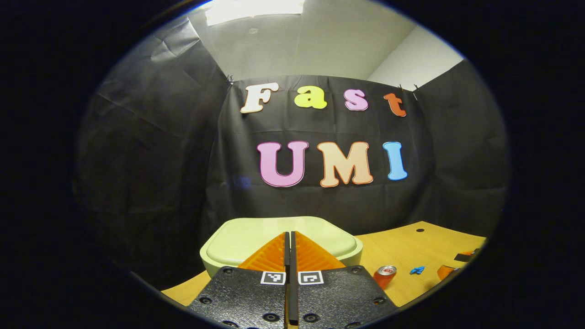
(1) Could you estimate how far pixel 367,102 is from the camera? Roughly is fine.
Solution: 33 in.
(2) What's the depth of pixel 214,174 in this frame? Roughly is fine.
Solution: 29 in.
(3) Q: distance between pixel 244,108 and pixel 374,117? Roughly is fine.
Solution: 34 in.
